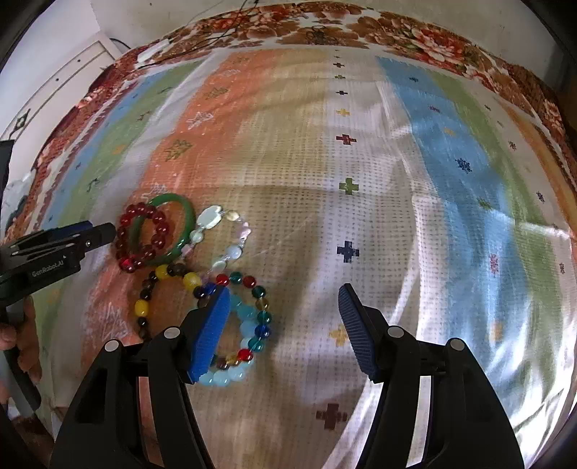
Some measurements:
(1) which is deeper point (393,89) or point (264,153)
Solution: point (393,89)
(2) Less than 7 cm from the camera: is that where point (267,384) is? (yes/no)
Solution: no
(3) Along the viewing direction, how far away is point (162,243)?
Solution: 16.4 cm
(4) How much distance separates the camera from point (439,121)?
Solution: 21.5 cm
